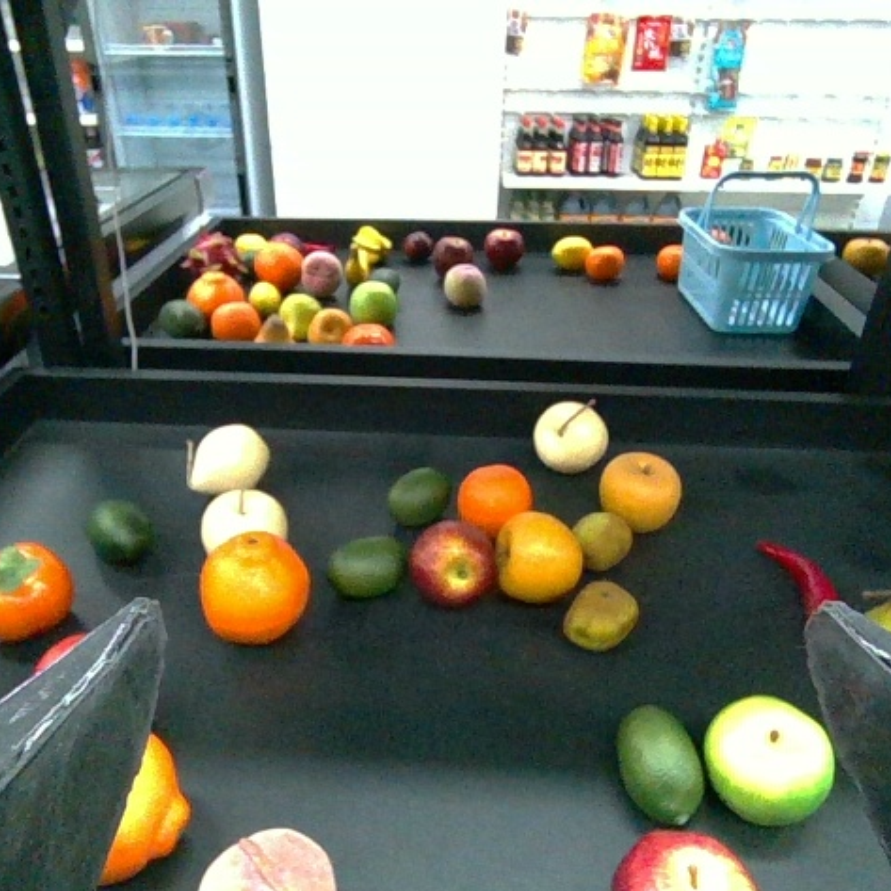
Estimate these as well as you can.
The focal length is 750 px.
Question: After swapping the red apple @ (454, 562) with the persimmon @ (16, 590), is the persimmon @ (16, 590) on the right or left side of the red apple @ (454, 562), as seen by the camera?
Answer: right

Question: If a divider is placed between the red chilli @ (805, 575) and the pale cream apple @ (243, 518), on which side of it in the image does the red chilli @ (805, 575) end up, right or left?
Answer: right

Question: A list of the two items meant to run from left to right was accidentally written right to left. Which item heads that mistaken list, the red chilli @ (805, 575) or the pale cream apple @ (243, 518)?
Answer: the red chilli

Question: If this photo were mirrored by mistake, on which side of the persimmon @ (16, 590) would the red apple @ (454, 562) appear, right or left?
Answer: left

